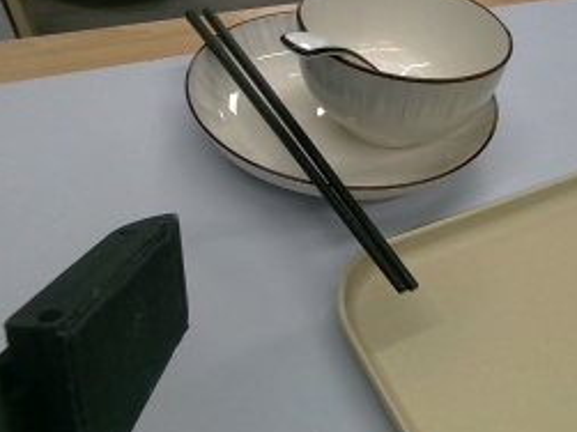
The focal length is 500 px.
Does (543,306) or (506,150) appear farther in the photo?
(506,150)

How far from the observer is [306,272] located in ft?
0.773

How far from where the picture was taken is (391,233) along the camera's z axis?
253 mm

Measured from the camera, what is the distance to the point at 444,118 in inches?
9.41

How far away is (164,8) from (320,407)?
5.463ft

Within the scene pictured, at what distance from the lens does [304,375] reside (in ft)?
0.659

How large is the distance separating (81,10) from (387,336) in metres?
1.691

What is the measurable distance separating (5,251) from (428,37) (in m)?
0.253

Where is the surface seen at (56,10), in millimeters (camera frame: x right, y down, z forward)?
(-706, -632, 1592)

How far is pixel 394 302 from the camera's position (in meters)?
0.222

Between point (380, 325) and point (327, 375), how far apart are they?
1.25 inches

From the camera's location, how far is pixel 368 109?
237mm

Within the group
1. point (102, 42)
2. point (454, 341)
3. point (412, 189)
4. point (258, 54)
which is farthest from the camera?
point (102, 42)

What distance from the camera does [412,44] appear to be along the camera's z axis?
0.300 m

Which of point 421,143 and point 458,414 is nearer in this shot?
point 458,414

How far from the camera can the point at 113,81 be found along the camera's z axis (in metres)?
0.336

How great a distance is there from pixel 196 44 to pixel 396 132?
228mm

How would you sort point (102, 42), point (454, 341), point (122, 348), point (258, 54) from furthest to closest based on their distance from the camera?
1. point (102, 42)
2. point (258, 54)
3. point (454, 341)
4. point (122, 348)

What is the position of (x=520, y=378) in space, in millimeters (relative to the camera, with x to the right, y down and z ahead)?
(96, 67, 198)

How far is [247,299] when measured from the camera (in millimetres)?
225

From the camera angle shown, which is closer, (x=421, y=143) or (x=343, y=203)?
(x=343, y=203)

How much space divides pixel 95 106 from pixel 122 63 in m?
0.086

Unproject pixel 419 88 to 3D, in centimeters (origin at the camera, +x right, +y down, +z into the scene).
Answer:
(6.0, -5.8, 22.1)
